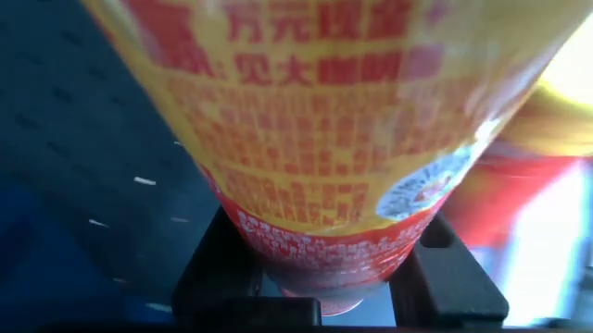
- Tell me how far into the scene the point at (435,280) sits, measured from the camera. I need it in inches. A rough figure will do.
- approx. 3 inches
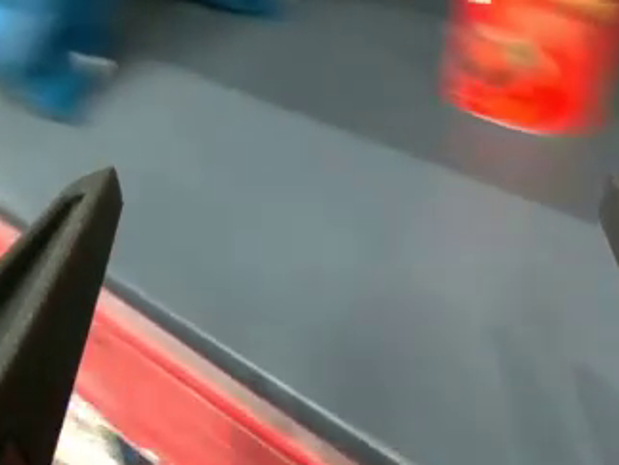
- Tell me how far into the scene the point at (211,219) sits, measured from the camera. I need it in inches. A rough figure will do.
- approx. 10 inches
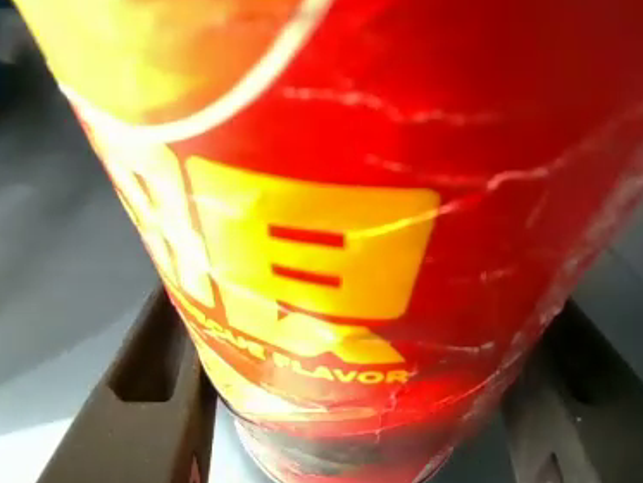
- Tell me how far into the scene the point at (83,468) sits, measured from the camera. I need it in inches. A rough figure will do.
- approx. 3 inches
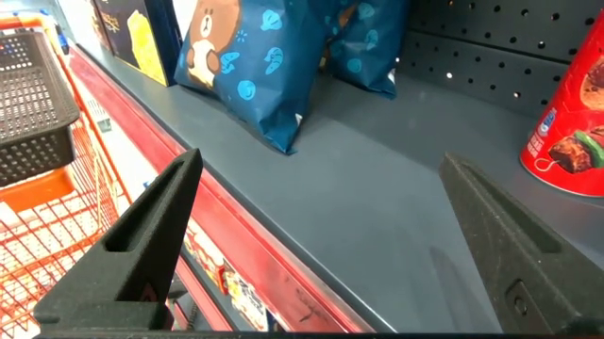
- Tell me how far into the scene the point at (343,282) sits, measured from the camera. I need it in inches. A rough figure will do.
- approx. 7 inches
